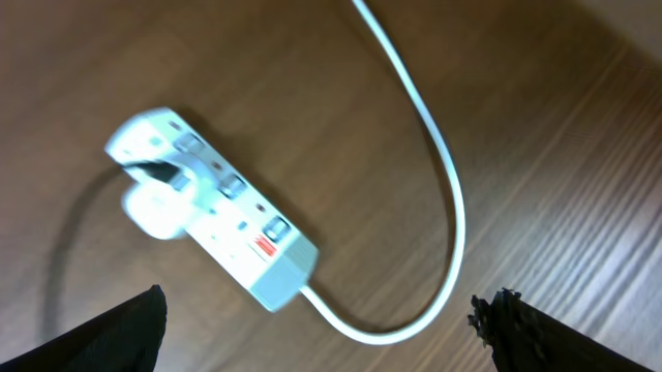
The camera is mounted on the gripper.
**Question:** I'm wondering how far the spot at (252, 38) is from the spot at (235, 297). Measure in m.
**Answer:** 0.252

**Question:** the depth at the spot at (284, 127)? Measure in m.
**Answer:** 0.325

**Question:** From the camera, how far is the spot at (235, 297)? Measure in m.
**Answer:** 0.298

